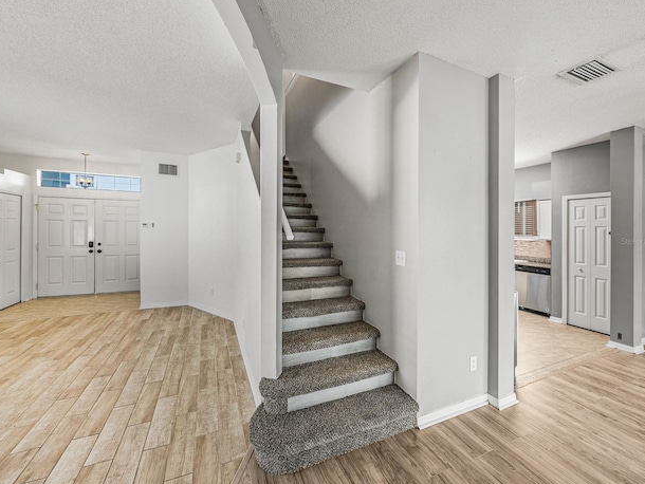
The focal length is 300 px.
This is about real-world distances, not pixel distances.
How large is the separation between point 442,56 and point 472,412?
2769 mm

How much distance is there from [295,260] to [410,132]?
5.98 feet

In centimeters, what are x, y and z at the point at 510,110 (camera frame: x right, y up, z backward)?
(156, 109, -244)

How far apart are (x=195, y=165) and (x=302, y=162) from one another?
2216mm

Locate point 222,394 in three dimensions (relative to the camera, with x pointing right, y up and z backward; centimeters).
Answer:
(-90, -137, -265)

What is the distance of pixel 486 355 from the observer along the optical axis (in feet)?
8.22

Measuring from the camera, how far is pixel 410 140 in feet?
7.26

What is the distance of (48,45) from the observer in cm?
228

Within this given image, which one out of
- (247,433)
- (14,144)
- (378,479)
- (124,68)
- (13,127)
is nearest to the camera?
(378,479)

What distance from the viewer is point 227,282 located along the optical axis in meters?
4.77

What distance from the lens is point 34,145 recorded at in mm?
5118

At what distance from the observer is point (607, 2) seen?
5.37ft

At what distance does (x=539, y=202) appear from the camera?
567 cm

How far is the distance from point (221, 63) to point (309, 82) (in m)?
2.43

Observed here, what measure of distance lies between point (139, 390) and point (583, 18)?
4.30m

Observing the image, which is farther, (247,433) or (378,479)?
(247,433)

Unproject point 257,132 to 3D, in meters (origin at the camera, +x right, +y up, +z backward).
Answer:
(-1.11, 1.87, -5.02)

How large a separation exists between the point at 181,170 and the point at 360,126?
4.04 m

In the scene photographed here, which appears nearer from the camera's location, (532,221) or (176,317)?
(176,317)

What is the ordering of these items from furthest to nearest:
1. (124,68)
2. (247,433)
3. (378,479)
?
(124,68) > (247,433) > (378,479)

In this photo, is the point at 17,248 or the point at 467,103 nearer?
the point at 467,103

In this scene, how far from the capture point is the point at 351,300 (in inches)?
116

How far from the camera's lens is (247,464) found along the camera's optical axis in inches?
73.3
